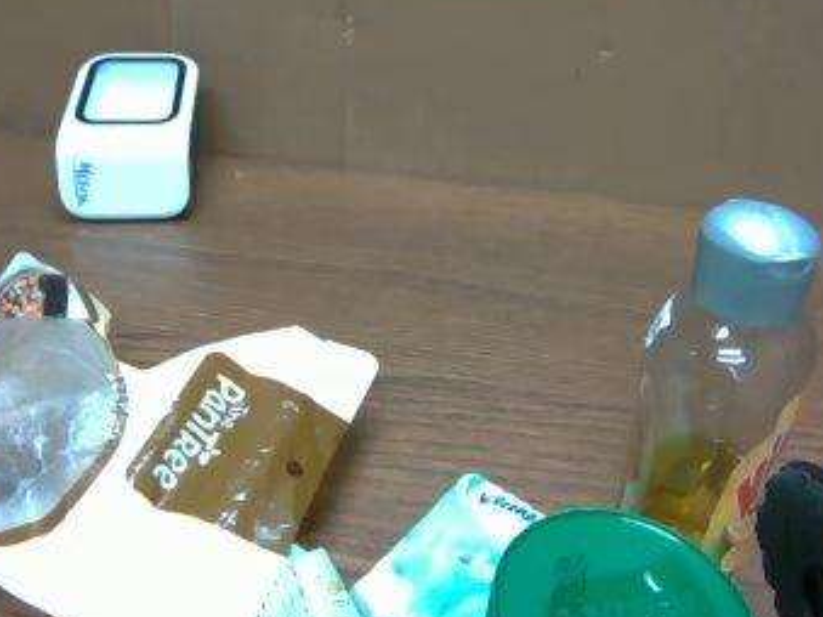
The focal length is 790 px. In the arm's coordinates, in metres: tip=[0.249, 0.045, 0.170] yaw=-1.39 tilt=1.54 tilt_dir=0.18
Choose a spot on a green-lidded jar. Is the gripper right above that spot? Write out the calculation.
Green-lidded jar: at (617, 581)
Where the gripper would land: below the picture
Offset right in the picture ~ 0.063 m
Offset up in the picture ~ 0.070 m
Picture right, in the arm's axes = (cos(yaw), sin(yaw)) = (cos(-1.39), sin(-1.39)) = (0.180, -0.984)
Picture up, in the arm's axes = (-sin(yaw), cos(yaw)) = (0.984, 0.180)
Move = offset right * picture right + offset up * picture up = 0.063 * (0.180, -0.984) + 0.070 * (0.984, 0.180) = (0.080, -0.049) m
Target = tip + move = (0.249, 0.045) + (0.080, -0.049) = (0.329, -0.004) m
Distance to move = sqrt(0.080**2 + (-0.049)**2) = 0.094 m
Lined up (within 0.02 m)? 0.094 >= 0.02, so no
